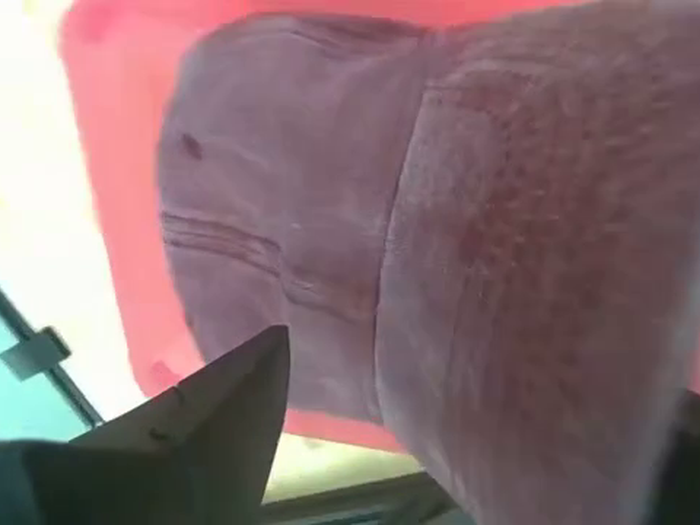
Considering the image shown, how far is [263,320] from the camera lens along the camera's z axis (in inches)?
6.18

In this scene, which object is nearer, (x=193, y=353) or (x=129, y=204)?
(x=129, y=204)

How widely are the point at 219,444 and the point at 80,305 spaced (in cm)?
30.2

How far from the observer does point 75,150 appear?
275mm

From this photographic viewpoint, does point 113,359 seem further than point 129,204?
Yes

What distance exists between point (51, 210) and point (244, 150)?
213 mm

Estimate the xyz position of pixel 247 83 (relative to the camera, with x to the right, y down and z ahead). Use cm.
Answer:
(-3.0, -5.3, 14.2)

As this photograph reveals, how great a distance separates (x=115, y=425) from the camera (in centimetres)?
6.2

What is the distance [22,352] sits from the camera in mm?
343

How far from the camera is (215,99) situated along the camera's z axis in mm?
146

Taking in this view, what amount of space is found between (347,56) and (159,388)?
0.610 ft

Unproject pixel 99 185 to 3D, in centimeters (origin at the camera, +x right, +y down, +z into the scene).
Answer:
(-10.4, -3.2, 20.0)

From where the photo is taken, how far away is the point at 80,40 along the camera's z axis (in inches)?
6.93

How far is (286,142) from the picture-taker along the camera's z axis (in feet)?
0.46

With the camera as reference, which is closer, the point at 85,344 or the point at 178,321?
the point at 178,321

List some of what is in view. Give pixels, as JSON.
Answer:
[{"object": "hat", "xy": [460, 235]}]

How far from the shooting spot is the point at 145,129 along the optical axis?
19.6cm

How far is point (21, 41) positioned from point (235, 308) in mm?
212
